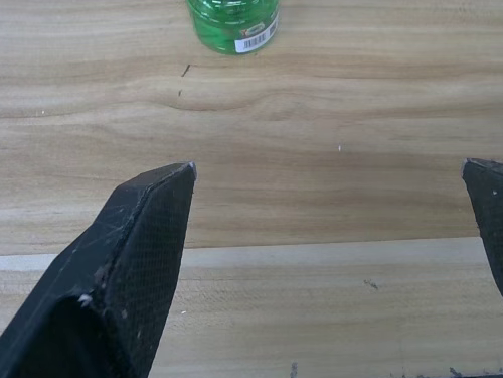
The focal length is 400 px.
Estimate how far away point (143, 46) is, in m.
0.20
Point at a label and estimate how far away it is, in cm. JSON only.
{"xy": [249, 44], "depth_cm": 20.0}
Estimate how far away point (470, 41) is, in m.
0.21
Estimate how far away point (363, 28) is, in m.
0.21
